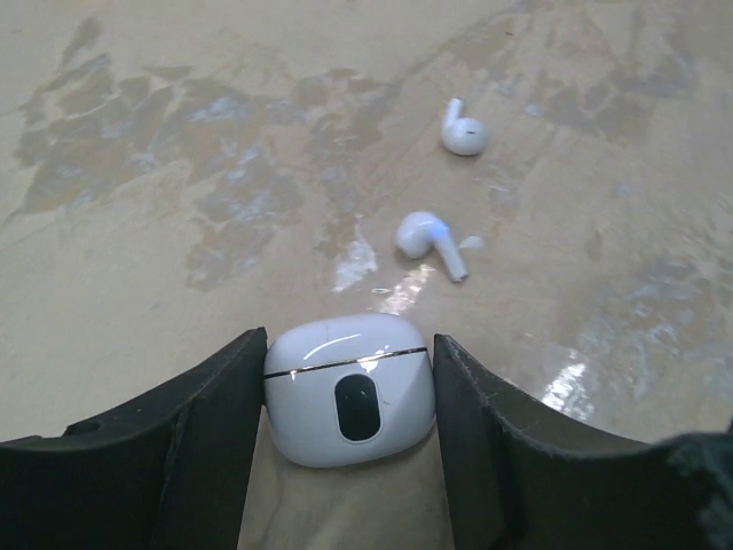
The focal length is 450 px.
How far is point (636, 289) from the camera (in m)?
0.170
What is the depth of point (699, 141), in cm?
19.7
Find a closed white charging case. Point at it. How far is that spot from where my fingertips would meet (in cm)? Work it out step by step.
Where the fingertips would meet: at (349, 352), depth ≈ 14.8 cm
Closed white charging case: at (351, 397), depth ≈ 13.1 cm
Ahead = object depth - fingertip depth = 13.1 - 14.8 = -1.7 cm
Right of the fingertips ≈ 0.1 cm
Down from the fingertips ≈ 1.0 cm
Total distance = sqrt(ahead^2 + right^2 + down^2) = sqrt((-1.7)^2 + 0.1^2 + 1.0^2) = 2.0 cm
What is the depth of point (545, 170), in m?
0.191
